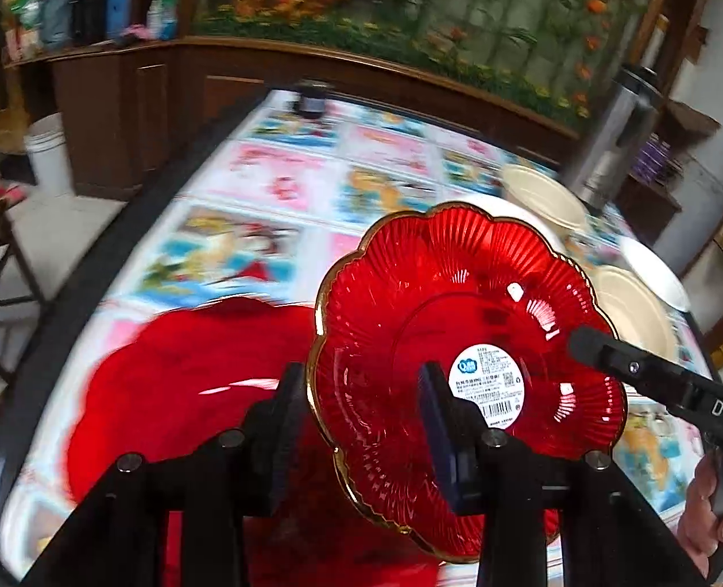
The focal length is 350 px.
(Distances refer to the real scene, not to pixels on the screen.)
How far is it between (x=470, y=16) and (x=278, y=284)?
1346mm

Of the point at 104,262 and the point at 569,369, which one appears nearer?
the point at 569,369

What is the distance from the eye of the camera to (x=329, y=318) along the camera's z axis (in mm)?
131

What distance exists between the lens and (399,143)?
0.530 m

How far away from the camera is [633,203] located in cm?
124.1

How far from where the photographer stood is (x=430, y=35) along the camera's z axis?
41.76 inches

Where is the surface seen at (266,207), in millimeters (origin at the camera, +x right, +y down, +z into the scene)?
(-97, -87, 345)

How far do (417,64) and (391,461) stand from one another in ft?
4.527

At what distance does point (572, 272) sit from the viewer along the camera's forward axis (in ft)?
0.568

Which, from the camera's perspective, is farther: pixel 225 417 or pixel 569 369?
pixel 225 417

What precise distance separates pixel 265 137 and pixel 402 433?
44.1 centimetres

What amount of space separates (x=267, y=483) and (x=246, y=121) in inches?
20.85

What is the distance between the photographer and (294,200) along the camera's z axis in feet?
1.188

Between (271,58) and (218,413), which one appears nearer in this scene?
(218,413)

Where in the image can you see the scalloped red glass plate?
(468, 305)

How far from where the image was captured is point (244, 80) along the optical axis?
3.674ft

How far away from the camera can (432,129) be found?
2.018ft

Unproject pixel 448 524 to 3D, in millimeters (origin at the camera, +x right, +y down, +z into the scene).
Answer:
(29, 80, 100)
